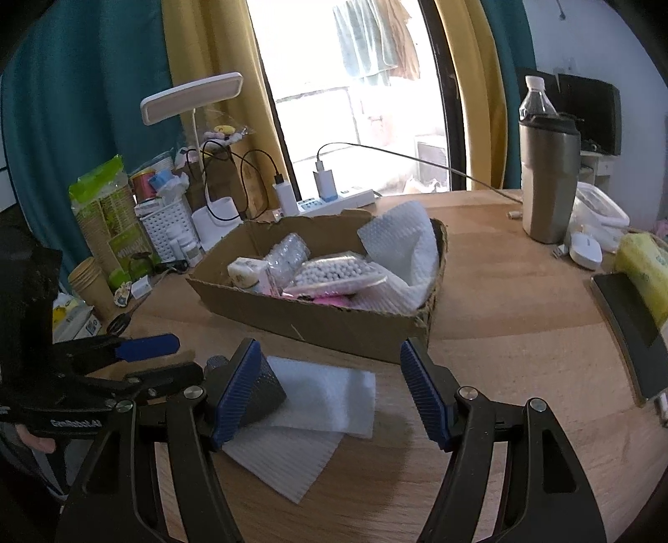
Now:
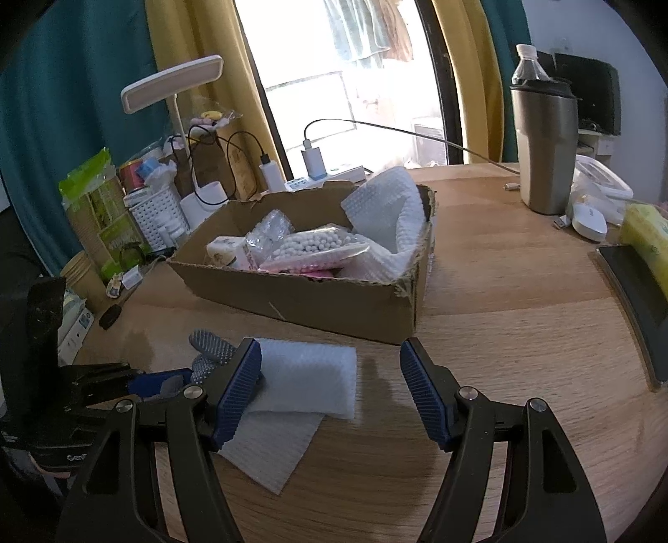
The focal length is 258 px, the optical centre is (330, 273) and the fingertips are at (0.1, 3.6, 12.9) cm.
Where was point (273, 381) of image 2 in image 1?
[294, 400]
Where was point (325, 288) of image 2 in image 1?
[349, 316]
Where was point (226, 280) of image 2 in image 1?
[246, 301]
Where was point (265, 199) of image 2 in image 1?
[282, 222]
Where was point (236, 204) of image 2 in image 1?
[252, 224]
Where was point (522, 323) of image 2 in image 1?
[521, 346]
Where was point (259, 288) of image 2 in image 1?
[281, 311]
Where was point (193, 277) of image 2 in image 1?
[213, 296]
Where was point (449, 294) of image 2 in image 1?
[456, 320]
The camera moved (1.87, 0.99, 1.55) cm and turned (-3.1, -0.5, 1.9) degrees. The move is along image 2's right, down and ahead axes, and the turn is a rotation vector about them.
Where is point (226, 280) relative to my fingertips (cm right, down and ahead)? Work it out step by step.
Same point in image 1: (246, 301)
Lens distortion: too large to triangulate
Estimated depth ≈ 20.0 cm
Right of the camera ≈ -8.6 cm
Down from the camera ≈ 0.6 cm
From the fingertips = (right, down, depth) - fingertips = (-8.6, 0.6, 20.0) - (0.1, 3.6, 12.9) = (-8.7, -3.0, 7.1) cm
Is that point where the fingertips would close? no
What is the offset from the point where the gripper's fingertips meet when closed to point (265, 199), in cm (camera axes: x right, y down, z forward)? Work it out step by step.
Same point in image 1: (282, 222)
Lens distortion: too large to triangulate
Estimated depth ≈ 29.5 cm
Right of the camera ≈ -7.8 cm
Down from the camera ≈ -8.8 cm
From the fingertips = (right, down, depth) - fingertips = (-7.8, -8.8, 29.5) - (0.1, 3.6, 12.9) = (-7.9, -12.4, 16.6) cm
Is that point where the fingertips would close? no
